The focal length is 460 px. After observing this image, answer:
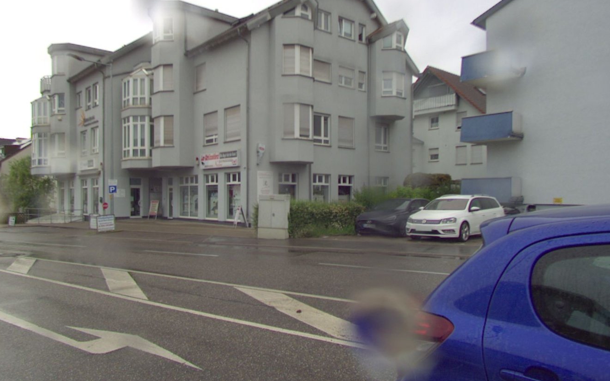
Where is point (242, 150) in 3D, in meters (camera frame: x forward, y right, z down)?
(22.29, -3.06, -1.89)

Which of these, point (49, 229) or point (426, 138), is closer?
point (49, 229)

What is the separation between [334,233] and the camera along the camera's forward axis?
17738 millimetres

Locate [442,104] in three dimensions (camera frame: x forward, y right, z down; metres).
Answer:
(40.31, 11.30, -6.96)

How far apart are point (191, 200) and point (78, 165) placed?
10.0 meters

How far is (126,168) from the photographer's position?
26553 mm

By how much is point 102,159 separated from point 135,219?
4254 mm

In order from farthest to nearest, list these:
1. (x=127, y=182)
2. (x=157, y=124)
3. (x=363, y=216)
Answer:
(x=127, y=182) → (x=157, y=124) → (x=363, y=216)

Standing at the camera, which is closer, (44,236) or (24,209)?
(44,236)

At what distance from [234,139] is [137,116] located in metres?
7.27

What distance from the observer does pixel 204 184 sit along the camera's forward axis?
2489 cm

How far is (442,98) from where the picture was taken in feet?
132

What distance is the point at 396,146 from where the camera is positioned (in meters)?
30.2

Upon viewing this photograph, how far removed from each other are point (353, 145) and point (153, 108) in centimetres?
1166

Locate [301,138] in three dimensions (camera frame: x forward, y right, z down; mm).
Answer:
(22610, -216, -2451)

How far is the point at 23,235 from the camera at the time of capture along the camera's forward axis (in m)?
23.1

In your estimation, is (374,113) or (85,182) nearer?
(374,113)

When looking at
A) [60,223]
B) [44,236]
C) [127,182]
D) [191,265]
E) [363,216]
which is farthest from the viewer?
[60,223]

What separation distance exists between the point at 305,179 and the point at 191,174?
6.63 m

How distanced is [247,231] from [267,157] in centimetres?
392

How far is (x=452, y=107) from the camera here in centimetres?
3982

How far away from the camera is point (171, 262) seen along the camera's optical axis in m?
11.0

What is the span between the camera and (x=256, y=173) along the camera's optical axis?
22.0m
